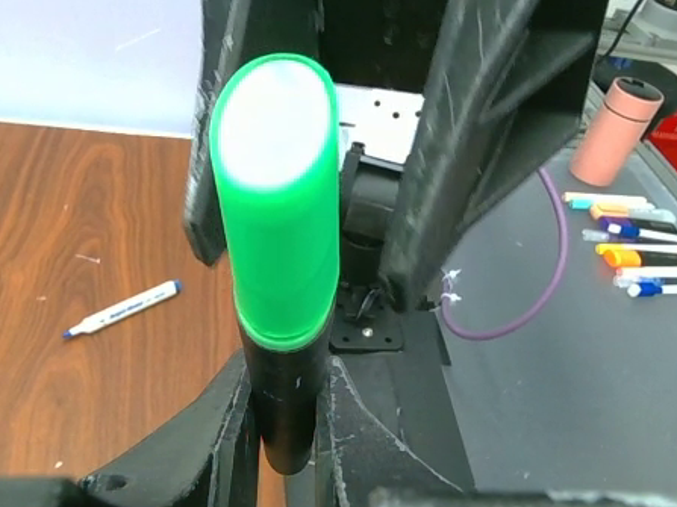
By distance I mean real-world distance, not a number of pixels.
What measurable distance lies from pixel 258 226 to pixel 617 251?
27.93 inches

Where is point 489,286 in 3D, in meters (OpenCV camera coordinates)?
(0.161, 0.036, 0.632)

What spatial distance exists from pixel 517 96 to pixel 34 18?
0.713 metres

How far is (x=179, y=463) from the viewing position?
80mm

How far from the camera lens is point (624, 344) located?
609 millimetres

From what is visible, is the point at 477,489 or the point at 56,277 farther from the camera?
the point at 56,277

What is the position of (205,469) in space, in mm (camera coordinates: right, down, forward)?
(-18, 29, 77)

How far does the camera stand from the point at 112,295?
531 millimetres

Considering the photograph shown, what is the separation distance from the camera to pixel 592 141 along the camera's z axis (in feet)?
2.655

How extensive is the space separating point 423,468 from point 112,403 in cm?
42.4

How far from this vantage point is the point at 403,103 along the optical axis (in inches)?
18.78

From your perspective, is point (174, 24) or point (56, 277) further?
point (174, 24)

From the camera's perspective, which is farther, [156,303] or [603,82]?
[603,82]

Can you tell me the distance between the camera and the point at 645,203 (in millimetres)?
797

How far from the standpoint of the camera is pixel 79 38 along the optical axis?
69.6cm

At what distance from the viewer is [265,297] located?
0.085 m

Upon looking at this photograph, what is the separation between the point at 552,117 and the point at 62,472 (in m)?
0.402
